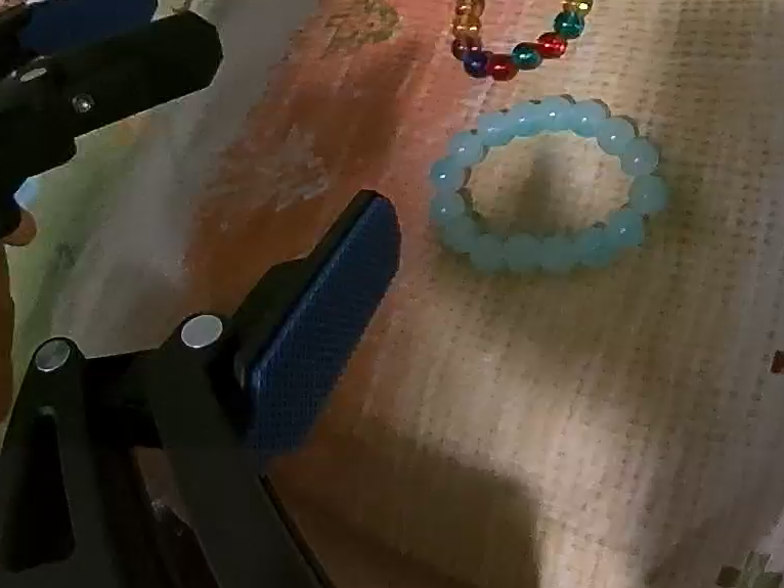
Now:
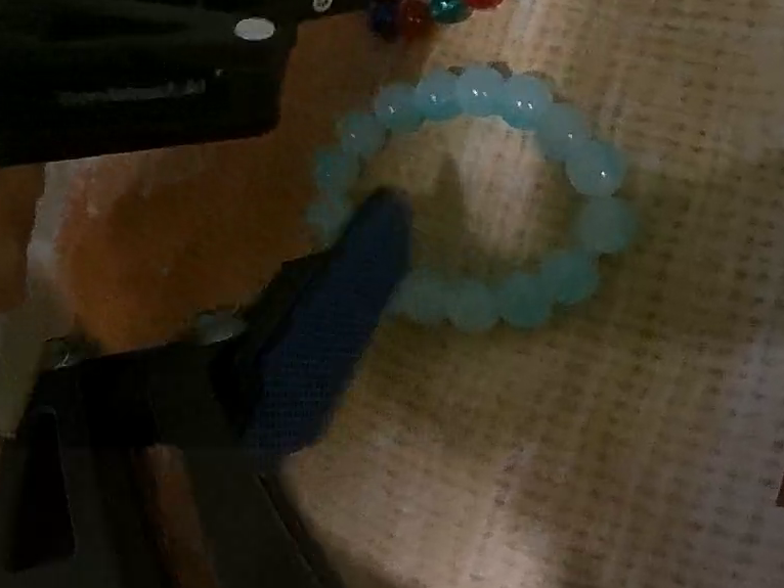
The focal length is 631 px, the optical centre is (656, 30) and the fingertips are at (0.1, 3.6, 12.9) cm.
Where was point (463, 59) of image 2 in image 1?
[538, 94]
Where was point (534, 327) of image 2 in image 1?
[601, 267]
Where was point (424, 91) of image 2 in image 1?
[513, 116]
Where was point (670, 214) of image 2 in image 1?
[690, 185]
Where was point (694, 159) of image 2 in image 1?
[704, 149]
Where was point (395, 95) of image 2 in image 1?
[491, 120]
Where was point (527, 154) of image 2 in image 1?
[590, 154]
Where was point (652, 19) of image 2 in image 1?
[671, 60]
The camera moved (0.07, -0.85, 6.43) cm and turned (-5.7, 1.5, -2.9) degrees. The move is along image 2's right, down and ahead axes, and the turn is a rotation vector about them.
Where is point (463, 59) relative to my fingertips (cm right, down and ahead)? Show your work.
Match in image 1: (538, 94)
Lens distortion: too large to triangulate
Depth by eye ≈ 14.4 cm
Right of the camera ≈ -4.6 cm
Down from the camera ≈ 0.7 cm
Offset = (right, down, depth) − fingertips = (-4.6, 0.7, 14.4) − (0.1, 3.6, 12.9) = (-4.7, -2.9, 1.5) cm
Between the fingers? no
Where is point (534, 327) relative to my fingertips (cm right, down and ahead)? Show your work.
Match in image 1: (601, 267)
Lens distortion: too large to triangulate
Depth by eye ≈ 11.0 cm
Right of the camera ≈ -2.3 cm
Down from the camera ≈ 5.7 cm
Offset = (right, down, depth) − fingertips = (-2.3, 5.7, 11.0) − (0.1, 3.6, 12.9) = (-2.4, 2.1, -1.9) cm
Between the fingers? maybe
